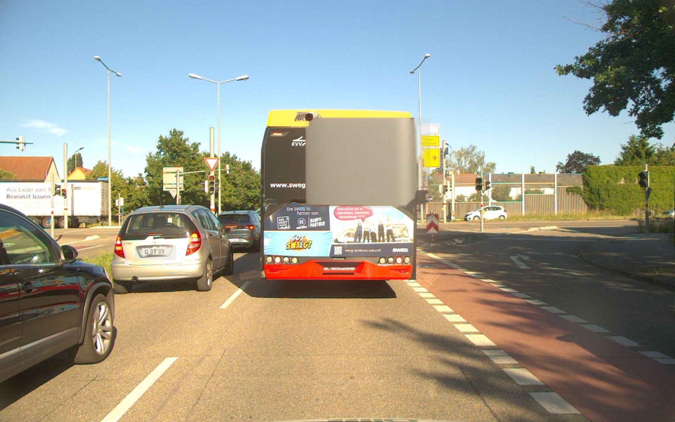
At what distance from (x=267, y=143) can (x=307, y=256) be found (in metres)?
1.82

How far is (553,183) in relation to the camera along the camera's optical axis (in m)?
66.0

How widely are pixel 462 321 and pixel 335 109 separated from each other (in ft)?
12.2

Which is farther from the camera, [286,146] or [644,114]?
[644,114]

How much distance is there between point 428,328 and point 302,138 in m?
3.52

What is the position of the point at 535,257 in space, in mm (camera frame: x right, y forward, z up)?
(6104, 18012, -1512)

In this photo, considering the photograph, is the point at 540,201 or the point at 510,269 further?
the point at 540,201

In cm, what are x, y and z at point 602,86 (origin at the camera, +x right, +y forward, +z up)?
(638, 1397, 283)

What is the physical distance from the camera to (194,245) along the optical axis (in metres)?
10.4

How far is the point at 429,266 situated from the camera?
15.1 metres

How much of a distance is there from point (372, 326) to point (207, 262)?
13.9ft

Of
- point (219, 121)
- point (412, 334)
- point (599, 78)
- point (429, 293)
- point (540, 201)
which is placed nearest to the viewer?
point (412, 334)

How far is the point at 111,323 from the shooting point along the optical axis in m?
6.07

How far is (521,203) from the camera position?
6544 centimetres

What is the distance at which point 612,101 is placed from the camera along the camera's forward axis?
578 inches

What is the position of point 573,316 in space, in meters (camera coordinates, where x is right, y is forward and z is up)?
(3.37, 8.28, -1.51)

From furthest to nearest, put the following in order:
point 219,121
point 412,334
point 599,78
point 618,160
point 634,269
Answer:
1. point 618,160
2. point 219,121
3. point 634,269
4. point 599,78
5. point 412,334

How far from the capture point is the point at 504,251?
20.3m

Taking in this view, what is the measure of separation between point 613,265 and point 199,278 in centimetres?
1048

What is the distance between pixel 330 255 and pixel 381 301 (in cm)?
121

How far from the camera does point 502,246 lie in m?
22.6

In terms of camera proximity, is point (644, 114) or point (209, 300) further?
point (644, 114)

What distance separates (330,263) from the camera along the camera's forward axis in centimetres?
909
